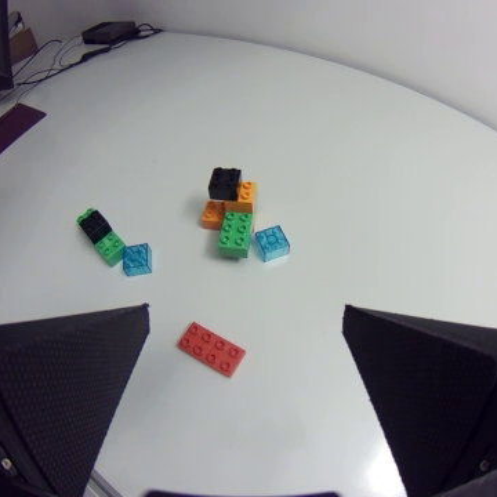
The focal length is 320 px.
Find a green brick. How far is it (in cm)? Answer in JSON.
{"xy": [236, 234], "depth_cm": 33.9}
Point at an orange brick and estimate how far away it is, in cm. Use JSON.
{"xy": [236, 206], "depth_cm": 34.8}
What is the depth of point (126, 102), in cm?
60.8
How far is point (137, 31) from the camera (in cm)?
90.5
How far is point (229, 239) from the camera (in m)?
0.333
